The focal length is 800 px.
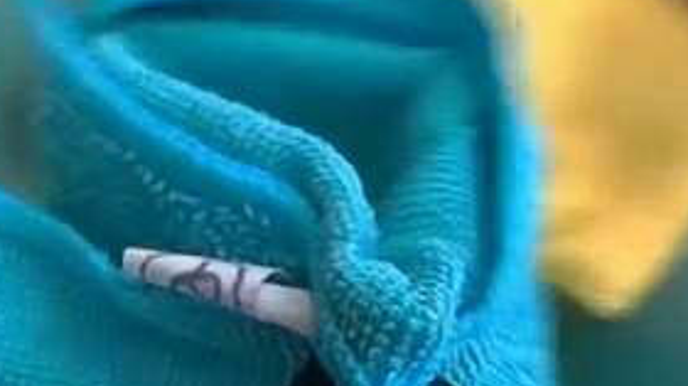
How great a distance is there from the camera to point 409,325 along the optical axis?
0.091 m

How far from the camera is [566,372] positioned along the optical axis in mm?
244

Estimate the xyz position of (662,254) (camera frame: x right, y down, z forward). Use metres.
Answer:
(0.084, 0.017, 0.217)

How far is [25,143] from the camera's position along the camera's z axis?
0.199 meters

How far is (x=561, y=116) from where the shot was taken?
207 millimetres

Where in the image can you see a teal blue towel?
[229, 180]

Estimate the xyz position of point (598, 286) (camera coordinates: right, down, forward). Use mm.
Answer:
(67, 25, 214)

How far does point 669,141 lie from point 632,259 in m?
0.032

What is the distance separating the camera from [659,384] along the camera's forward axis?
0.247 metres

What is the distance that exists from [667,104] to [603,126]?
1.7cm

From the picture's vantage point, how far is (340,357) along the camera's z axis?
91 mm

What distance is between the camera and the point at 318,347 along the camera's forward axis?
0.313 ft

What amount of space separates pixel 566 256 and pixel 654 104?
45mm

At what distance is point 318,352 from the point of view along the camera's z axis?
9.5cm
